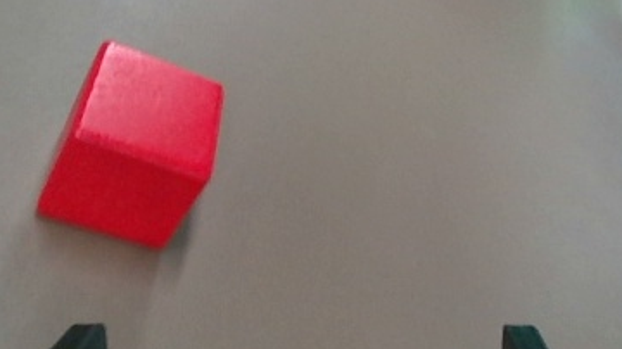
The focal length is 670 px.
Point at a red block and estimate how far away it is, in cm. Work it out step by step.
Pixel: (137, 154)
Endpoints: (107, 234), (171, 64)
Size in the image = √((171 - 107)² + (234 - 64)²) = 182 px
True size ≈ 6.7 cm
Distance from the camera = focal length · true size / size in the image = 670 · 6.7 / 182 = 24.7 cm
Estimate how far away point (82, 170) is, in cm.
22.7
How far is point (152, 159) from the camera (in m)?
0.227
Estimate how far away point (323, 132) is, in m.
0.358
